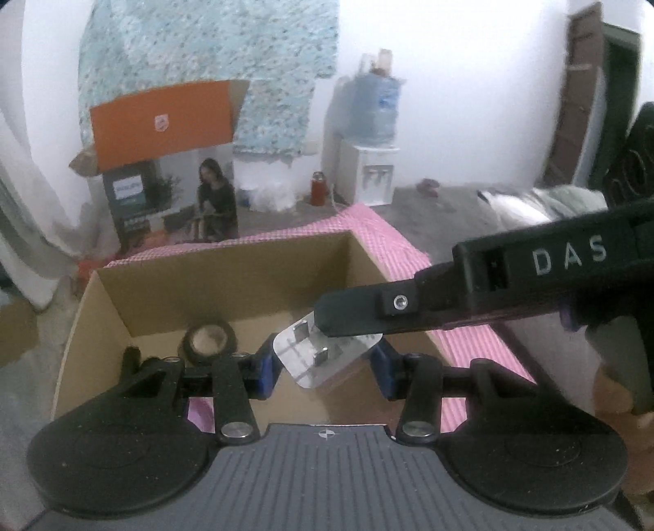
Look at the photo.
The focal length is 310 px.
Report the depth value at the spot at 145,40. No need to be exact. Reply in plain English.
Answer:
The depth of the spot at 145,40 is 3 feet.
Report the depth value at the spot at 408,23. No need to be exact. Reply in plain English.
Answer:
The depth of the spot at 408,23 is 4 feet.
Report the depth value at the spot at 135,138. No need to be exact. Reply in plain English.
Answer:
The depth of the spot at 135,138 is 2 feet.
